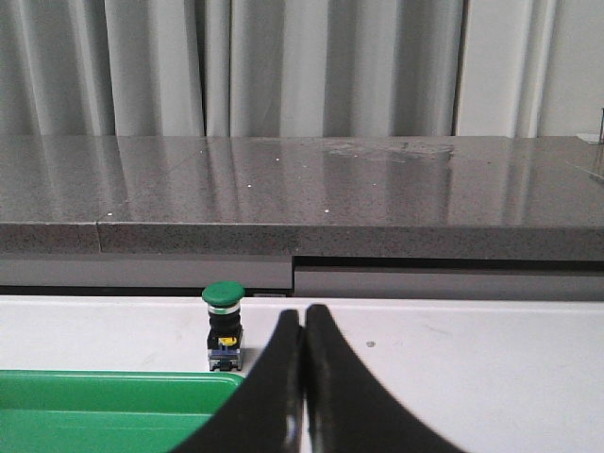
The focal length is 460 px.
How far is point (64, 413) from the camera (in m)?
0.39
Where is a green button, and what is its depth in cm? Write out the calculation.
Location: (221, 293)
Edge pixels: (202, 293), (243, 293)
Size in the image = 243 − 202 = 41 px
Actual size ≈ 3.8 cm
Depth = focal length × actual size / size in the image = 460 × 3.8 / 41 = 42.6 cm
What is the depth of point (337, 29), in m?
1.05
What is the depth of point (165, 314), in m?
0.54
